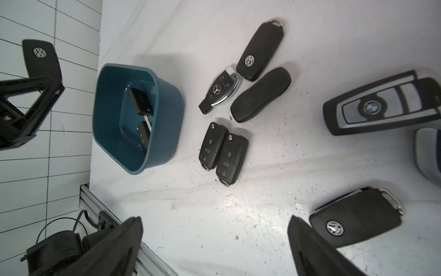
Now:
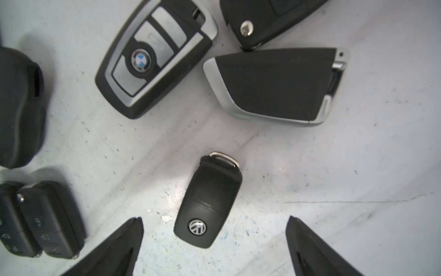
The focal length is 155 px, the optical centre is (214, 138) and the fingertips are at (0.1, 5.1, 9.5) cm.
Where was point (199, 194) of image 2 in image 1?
[354, 208]
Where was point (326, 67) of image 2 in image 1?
out of view
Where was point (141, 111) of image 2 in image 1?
[343, 134]
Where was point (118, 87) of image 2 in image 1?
[342, 114]
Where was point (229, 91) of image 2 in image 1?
[436, 158]
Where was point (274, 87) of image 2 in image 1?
out of view
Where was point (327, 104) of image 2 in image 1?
out of view
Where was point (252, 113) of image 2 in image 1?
out of view
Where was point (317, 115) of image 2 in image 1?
out of view
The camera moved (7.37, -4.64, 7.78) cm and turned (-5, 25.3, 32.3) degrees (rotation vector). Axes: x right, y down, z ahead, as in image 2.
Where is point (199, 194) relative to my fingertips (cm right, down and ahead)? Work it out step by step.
Match in image 1: (354, 208)
Lens distortion: small
Without the rotation = (354, 208) rotated by (5, -25.3, -32.3) degrees = (269, 131)
Shift in x = 269 - 199 = 70 px
Pixels from centre = 269 - 214 = 55 px
Depth = (focal length · move right - pixels from centre · move ahead) / shift = (155 · 7.37 - 55 · 7.78) / 70 = (1142.35 - 427.9) / 70 = 714.45 / 70 = 10.2 cm
Right of the camera ≈ -1.0 cm
Down from the camera ≈ 3.5 cm
From the fingertips = (right, down, depth) - fingertips = (-1.0, 3.5, 10.2) - (0.1, 5.1, 9.5) = (-1.1, -1.6, 0.7) cm
Between the fingers? maybe
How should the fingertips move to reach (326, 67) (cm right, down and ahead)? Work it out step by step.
Match in image 1: out of view, so can't triangulate
Estimated depth ≈ 8.3 cm
Right of the camera ≈ 6.0 cm
Down from the camera ≈ -3.5 cm
From the fingertips = (right, down, depth) - fingertips = (6.0, -3.5, 8.3) - (0.1, 5.1, 9.5) = (5.9, -8.6, -1.2) cm
Between the fingers? no
